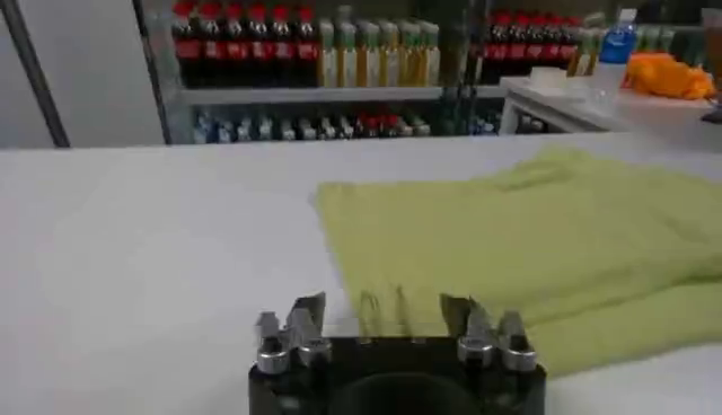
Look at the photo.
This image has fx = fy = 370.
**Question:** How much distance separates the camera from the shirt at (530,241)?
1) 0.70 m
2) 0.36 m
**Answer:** 2

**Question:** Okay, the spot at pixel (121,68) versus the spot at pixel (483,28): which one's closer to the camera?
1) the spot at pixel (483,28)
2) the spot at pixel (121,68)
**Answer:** 1

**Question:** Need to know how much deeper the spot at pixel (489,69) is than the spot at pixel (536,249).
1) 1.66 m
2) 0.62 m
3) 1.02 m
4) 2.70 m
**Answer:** 3

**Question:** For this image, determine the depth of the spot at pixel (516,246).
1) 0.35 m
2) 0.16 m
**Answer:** 1

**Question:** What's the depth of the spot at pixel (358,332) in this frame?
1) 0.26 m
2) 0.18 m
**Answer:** 1

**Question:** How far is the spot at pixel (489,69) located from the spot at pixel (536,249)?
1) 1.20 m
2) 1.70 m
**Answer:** 1

